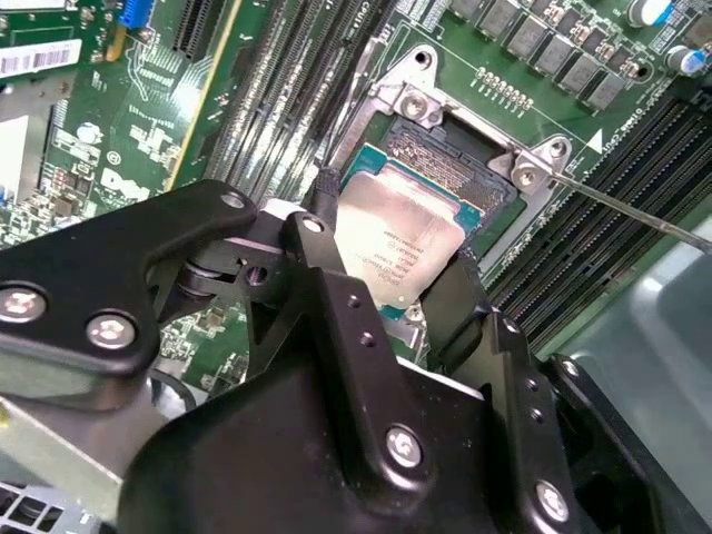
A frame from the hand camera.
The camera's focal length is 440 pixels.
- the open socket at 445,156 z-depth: 15.4 cm
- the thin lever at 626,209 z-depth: 14.4 cm
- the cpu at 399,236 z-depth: 14.3 cm
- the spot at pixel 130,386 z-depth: 6.0 cm
